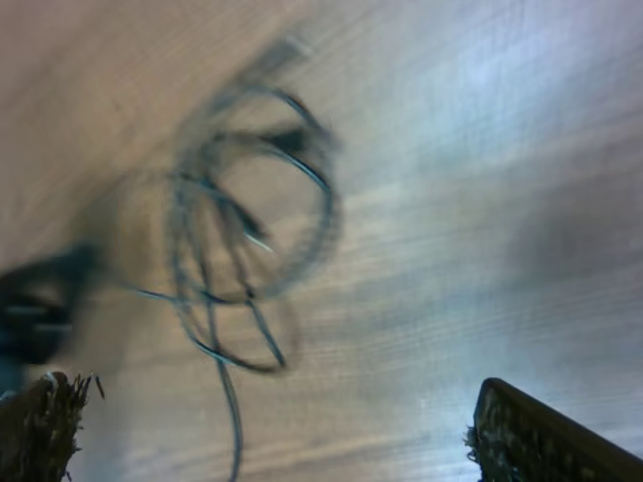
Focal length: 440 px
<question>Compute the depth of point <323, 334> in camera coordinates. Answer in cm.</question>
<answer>30.7 cm</answer>
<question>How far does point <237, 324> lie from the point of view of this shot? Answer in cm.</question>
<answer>33.6 cm</answer>
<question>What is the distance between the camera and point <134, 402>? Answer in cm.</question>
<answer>41.0 cm</answer>
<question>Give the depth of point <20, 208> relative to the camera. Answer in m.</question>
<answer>0.418 m</answer>
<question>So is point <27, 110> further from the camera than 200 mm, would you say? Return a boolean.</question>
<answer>true</answer>
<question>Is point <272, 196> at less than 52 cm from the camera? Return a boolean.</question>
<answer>true</answer>
